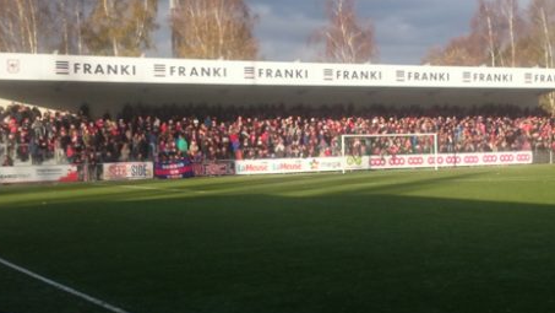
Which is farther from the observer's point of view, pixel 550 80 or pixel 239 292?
pixel 550 80

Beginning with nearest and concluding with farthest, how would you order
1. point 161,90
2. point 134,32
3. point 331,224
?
point 331,224, point 161,90, point 134,32

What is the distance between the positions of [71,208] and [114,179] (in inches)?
627

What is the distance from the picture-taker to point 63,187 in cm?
3656

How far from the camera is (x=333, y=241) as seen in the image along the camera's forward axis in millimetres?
15267

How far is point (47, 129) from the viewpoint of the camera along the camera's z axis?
41715 millimetres

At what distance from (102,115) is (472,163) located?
70.8 feet

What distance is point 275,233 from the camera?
658 inches

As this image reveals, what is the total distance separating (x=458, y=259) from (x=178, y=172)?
3017 centimetres

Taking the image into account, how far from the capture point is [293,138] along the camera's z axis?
158 ft

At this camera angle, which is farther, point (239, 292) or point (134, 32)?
point (134, 32)

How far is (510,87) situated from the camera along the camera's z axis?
53.2 meters

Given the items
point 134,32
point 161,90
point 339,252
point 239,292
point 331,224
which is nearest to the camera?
point 239,292

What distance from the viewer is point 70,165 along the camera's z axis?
39977 millimetres

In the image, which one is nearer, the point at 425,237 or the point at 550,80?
the point at 425,237

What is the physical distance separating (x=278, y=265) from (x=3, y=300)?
3.89 meters

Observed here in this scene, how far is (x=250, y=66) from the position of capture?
4651 centimetres

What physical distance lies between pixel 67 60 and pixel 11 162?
18.1 feet

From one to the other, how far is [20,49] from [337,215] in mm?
42415

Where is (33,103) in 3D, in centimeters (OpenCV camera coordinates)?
(-1291, -281, 4570)

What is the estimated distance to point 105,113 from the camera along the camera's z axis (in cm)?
4733

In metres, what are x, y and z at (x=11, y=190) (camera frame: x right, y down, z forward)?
(-10.59, 1.37, 34.49)

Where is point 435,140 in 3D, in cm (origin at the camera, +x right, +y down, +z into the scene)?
(936, -94, 4888)
